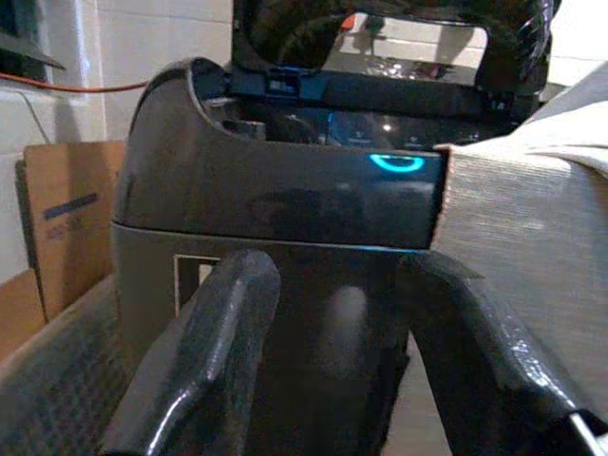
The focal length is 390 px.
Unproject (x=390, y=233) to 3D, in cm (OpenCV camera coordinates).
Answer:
(4.5, 0.2, 22.0)

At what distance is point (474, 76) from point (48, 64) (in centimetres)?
83.7

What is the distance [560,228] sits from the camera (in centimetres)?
22.6

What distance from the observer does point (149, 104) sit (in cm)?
23.8

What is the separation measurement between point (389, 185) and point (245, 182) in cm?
8.0

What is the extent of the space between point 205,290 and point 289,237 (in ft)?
0.472

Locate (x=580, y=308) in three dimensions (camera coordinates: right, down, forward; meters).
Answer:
(0.164, 0.048, 0.235)

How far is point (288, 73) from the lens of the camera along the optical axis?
1.995 feet

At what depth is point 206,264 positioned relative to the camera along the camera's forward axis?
0.733ft

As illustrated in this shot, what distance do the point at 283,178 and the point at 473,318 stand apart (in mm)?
158

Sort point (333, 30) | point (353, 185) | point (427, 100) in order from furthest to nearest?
point (427, 100) > point (333, 30) > point (353, 185)

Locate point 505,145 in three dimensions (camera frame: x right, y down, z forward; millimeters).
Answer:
(120, -51, 237)

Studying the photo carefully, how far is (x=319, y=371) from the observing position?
0.244 m

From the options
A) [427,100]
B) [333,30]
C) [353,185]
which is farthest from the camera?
[427,100]

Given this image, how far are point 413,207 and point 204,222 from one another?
11.9 centimetres

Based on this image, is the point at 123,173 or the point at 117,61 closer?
the point at 123,173

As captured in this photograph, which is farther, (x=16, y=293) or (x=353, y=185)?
(x=16, y=293)

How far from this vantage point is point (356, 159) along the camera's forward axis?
0.704 feet

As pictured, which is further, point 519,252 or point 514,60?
point 514,60

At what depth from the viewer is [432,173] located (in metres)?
0.216

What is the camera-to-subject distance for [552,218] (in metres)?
0.225

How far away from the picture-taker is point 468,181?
218 millimetres

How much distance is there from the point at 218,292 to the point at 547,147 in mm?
241
